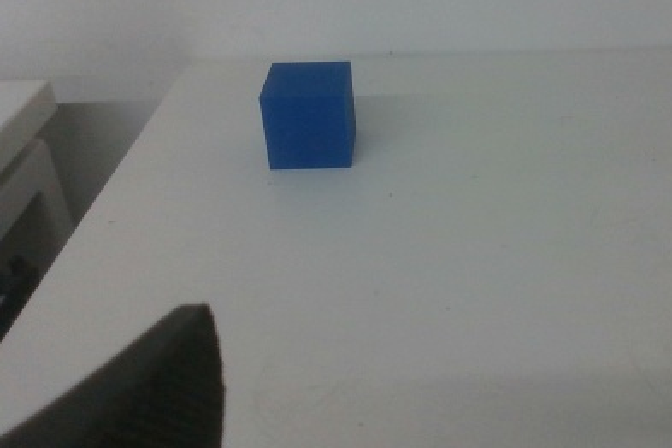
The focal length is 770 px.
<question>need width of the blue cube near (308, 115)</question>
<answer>0.057 m</answer>
